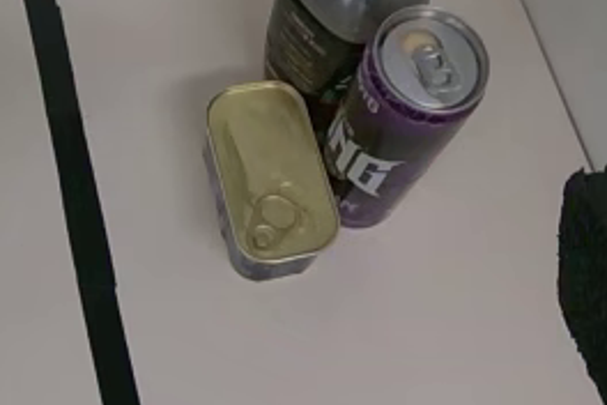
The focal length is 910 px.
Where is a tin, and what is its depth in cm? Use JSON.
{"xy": [267, 173], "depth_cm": 47.8}
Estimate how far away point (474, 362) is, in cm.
50.5
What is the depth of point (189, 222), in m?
0.51
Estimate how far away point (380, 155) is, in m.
0.43
